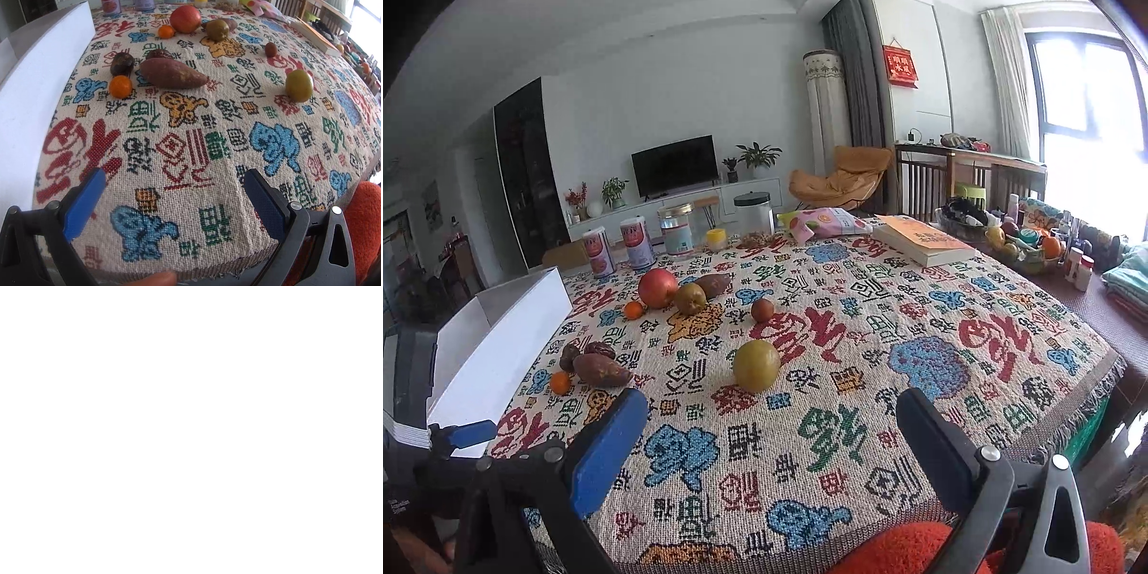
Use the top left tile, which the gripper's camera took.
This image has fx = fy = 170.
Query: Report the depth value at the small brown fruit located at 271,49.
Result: 11.0 inches.
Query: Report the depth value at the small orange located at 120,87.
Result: 8.2 inches.
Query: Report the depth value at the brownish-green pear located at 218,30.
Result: 11.5 inches.
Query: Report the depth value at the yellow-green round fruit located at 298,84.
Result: 7.6 inches.
